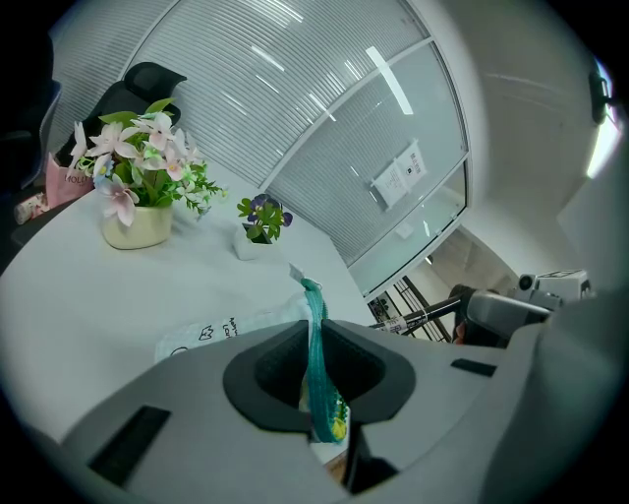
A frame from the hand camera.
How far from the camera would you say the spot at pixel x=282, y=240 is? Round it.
0.55 m
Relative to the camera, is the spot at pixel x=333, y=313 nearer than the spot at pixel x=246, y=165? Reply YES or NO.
YES
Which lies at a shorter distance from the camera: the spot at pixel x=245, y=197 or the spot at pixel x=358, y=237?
The spot at pixel x=245, y=197
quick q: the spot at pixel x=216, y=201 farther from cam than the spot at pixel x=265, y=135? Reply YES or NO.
NO
